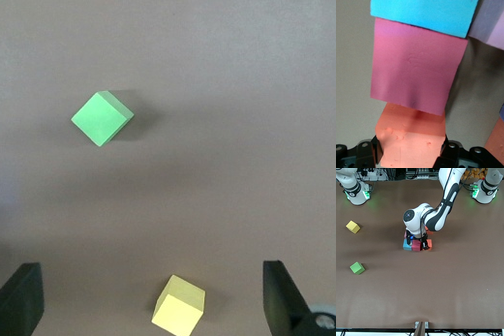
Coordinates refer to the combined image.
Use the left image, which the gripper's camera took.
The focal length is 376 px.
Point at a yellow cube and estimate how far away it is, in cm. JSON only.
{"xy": [178, 307], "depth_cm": 59.0}
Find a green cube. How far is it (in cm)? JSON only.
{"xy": [102, 117], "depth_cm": 54.2}
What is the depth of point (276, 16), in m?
0.557
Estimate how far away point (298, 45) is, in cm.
56.0
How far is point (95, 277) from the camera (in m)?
0.658
